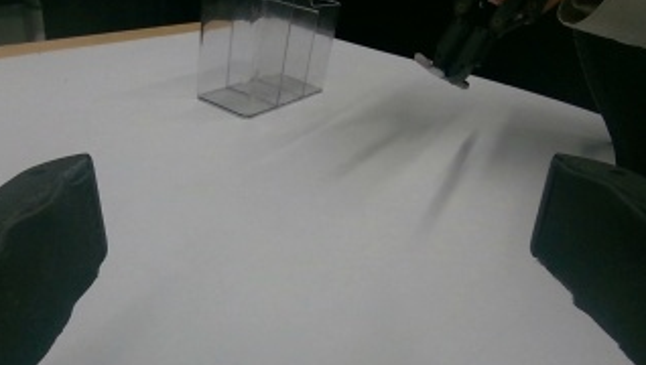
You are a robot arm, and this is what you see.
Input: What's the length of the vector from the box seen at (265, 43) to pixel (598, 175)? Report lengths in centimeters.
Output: 29.7 centimeters
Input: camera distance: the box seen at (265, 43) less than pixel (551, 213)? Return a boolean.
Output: false
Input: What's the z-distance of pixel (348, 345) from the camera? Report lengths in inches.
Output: 7.0 inches
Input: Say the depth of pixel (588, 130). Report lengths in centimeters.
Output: 51.4 centimeters
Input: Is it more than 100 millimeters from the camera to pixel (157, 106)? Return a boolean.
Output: true
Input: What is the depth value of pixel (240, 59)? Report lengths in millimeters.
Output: 351 millimeters
